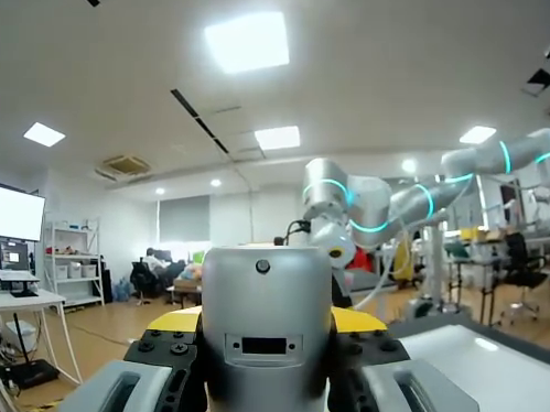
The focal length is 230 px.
At what distance from the camera does the probe at (266, 378) appear?
A. 0.07 meters
B. 0.12 meters
A
Please tell me the depth of the spot at pixel (330, 63) as seen from the camera.
A. 0.92 meters
B. 3.72 meters
C. 0.46 meters
D. 1.85 meters
D
Which is closer: the spot at pixel (275, 205), the spot at pixel (192, 129)?
A. the spot at pixel (275, 205)
B. the spot at pixel (192, 129)
B
What is the depth value of the spot at pixel (121, 303)?
A. 6.96 meters
B. 1.83 meters
C. 3.57 meters
C
the camera and the spot at pixel (88, 163) more than 8 meters apart?
A. No
B. Yes
A
Camera distance of the spot at pixel (276, 144)?
A. 7.65 meters
B. 3.49 meters
B
depth of the spot at pixel (103, 101)
A. 1.80 meters
B. 3.41 meters
A
What is the direct line distance between the spot at pixel (88, 163) and the probe at (266, 378)?
A. 14.45 meters
B. 6.60 meters
C. 9.76 meters
D. 4.46 meters
D
